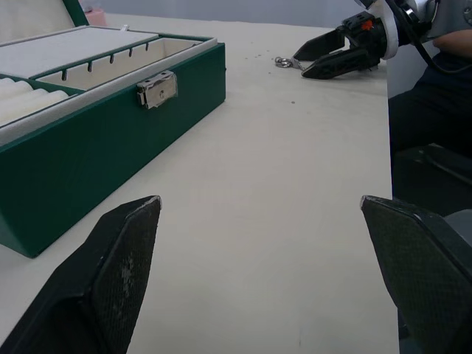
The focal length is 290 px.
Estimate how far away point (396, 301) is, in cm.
8.1
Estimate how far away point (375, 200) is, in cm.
8.9
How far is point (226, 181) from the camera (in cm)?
19.2
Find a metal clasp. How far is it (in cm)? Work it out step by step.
Location: (158, 88)
Edges: (152, 77), (163, 101)
Span in the image = √((163 − 152)² + (101 − 77)²) = 26 px
Actual span ≈ 1.8 cm
Depth = focal length × actual span ÷ span in the image = 290 × 1.8 ÷ 26 = 20.1 cm
